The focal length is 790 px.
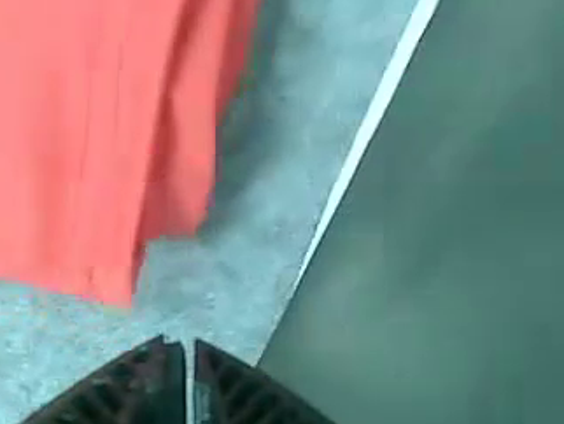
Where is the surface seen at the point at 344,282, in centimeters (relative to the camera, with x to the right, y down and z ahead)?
(1.4, 1.6, 18.5)

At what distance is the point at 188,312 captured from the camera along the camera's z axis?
221mm

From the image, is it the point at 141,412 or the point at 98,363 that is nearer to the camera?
the point at 141,412

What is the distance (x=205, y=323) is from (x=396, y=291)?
0.064 meters

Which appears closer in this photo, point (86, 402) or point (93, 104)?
point (86, 402)

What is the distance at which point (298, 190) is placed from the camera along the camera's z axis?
0.211 meters

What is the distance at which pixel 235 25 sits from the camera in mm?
190

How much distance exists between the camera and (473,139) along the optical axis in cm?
17.8

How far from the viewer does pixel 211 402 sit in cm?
12.0

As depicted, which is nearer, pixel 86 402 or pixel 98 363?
pixel 86 402

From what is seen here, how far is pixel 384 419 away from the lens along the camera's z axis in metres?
0.186

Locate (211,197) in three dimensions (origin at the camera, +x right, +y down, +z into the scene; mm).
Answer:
(-18, -4, 204)

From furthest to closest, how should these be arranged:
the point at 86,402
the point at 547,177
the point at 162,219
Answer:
the point at 162,219 → the point at 547,177 → the point at 86,402

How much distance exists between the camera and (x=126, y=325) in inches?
8.73

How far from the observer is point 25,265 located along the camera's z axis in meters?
0.207

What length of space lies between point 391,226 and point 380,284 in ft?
0.044

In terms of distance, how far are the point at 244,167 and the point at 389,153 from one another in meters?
0.044

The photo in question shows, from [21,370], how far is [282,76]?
113 millimetres

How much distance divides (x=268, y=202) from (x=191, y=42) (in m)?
0.047

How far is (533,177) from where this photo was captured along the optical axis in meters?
0.178

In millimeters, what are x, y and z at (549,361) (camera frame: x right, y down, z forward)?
(61, 34, 184)

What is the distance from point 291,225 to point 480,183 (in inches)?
2.17

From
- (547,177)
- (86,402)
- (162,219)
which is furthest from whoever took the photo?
(162,219)
